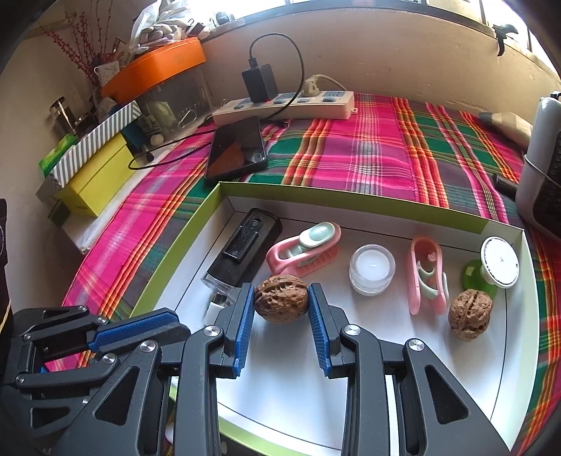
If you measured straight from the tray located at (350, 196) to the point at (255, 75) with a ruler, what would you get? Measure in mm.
294 mm
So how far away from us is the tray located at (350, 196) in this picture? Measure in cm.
12.9 cm
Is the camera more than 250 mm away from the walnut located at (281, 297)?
No
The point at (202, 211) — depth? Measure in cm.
15.7 cm
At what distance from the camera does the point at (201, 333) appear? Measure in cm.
7.6 cm
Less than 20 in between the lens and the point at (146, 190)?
Yes
